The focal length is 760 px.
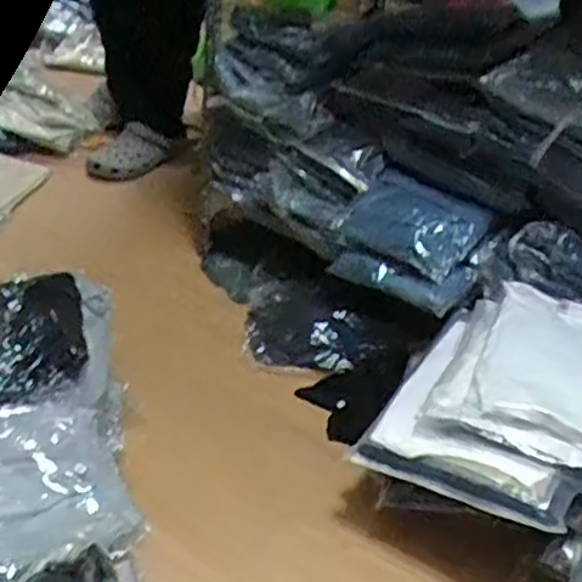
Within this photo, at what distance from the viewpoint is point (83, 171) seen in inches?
65.23

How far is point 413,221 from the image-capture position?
1.15 meters

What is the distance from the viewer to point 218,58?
1.28m

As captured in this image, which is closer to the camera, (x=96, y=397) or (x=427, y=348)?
(x=96, y=397)

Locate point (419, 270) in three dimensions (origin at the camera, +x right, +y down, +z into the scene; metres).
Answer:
(0.193, -0.031, 1.131)

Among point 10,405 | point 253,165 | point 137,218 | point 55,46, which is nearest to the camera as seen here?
point 10,405

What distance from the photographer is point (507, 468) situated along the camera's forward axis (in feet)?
2.89

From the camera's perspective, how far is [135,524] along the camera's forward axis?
85.1cm

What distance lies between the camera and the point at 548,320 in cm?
103.8

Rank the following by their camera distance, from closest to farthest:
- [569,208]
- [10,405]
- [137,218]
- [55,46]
1. [10,405]
2. [569,208]
3. [137,218]
4. [55,46]

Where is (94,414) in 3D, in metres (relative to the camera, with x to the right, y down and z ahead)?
(-0.243, 0.153, 0.941)

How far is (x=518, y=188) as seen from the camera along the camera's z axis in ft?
3.72

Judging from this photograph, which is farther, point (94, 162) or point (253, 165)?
point (94, 162)

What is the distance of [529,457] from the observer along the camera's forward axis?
0.88 meters

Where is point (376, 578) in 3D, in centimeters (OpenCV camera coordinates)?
(10.6, 36.0, 94.8)

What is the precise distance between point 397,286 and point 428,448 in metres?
0.31

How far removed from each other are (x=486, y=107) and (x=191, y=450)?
64.5 cm

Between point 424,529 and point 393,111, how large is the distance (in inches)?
24.39

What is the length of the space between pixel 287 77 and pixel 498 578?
0.81 m

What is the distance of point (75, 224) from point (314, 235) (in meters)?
0.50

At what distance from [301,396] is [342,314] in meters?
0.15

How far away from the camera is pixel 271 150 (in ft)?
4.23

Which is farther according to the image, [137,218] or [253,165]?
[137,218]
